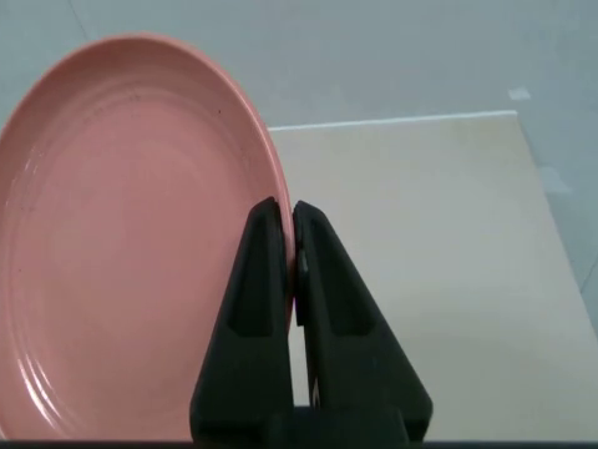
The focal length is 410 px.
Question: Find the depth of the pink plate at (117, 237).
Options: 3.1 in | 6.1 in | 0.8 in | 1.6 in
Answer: 6.1 in

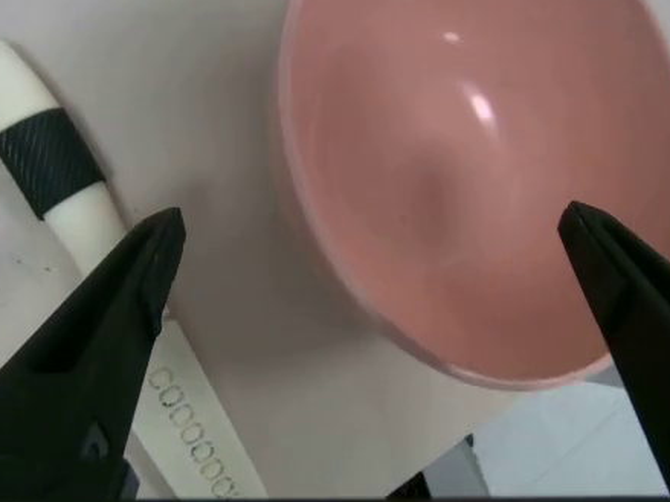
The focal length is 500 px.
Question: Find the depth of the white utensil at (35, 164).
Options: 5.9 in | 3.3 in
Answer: 5.9 in

